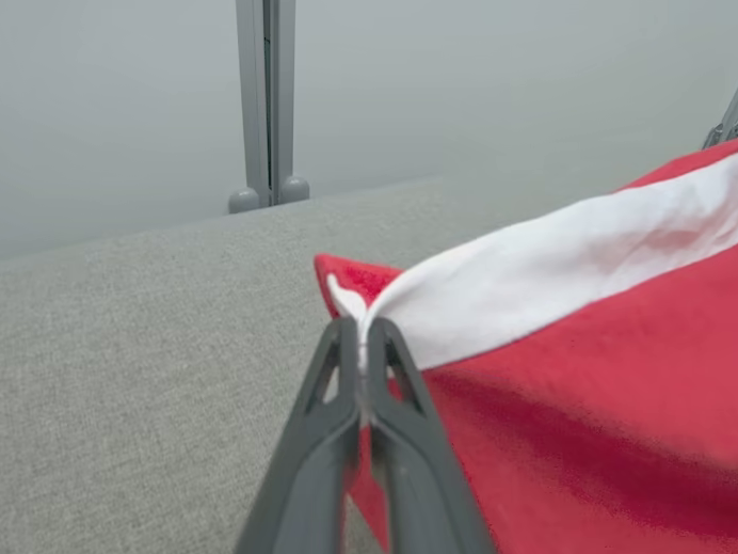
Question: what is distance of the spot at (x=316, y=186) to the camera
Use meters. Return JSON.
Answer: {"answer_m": 0.723}

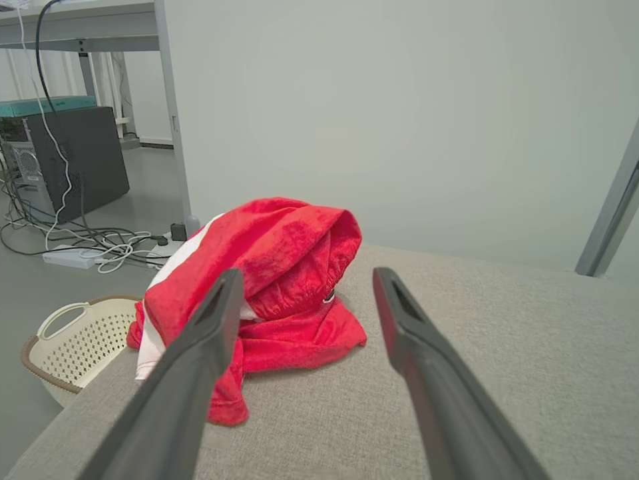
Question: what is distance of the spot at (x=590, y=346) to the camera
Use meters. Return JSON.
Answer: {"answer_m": 0.299}

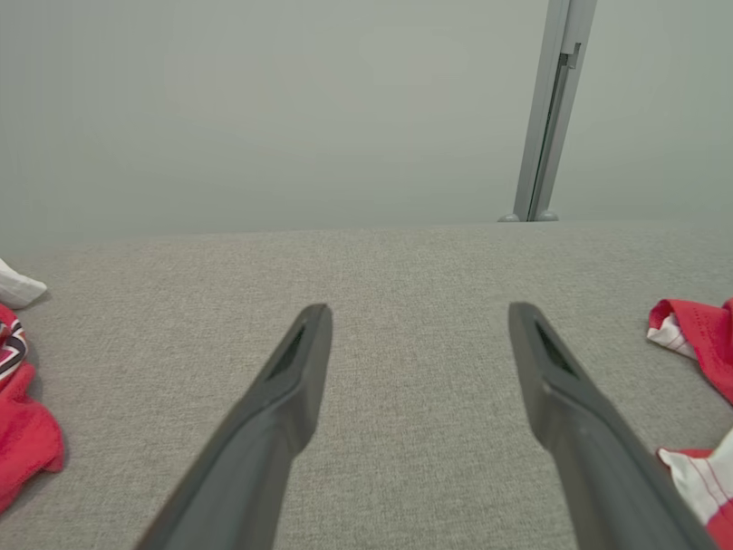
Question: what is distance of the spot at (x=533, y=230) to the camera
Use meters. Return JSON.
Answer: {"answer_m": 0.416}

